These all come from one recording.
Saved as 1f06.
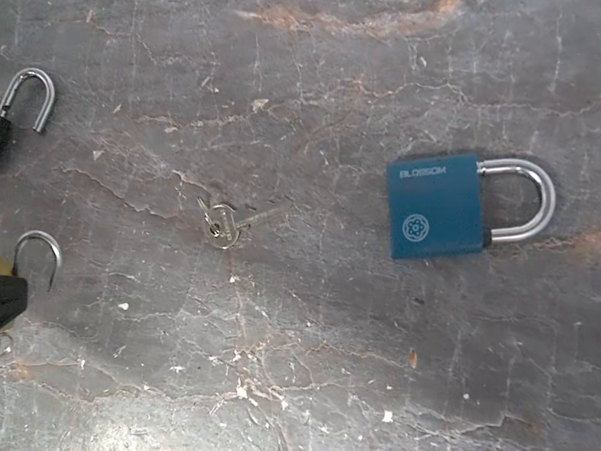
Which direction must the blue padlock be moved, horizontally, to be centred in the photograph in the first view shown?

Left

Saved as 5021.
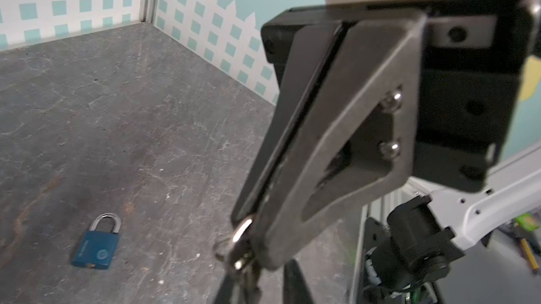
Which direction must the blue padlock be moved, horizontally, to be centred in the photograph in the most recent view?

Right

